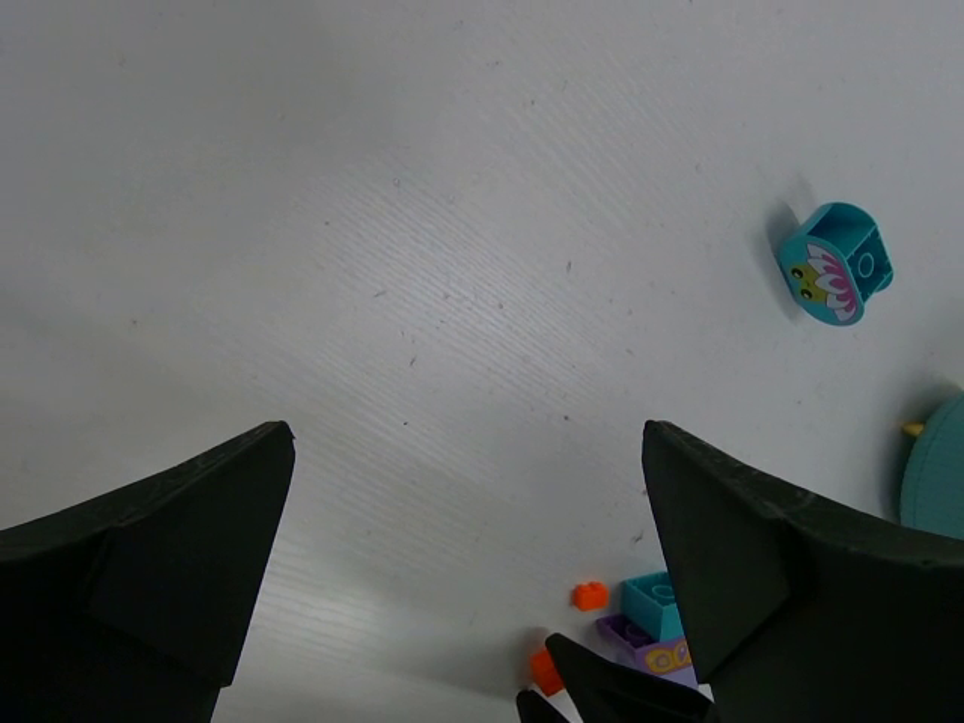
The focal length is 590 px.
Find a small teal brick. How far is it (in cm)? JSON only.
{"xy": [651, 609], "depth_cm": 30.1}
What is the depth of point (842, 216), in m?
0.316
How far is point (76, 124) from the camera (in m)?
0.187
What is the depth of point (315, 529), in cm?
24.1
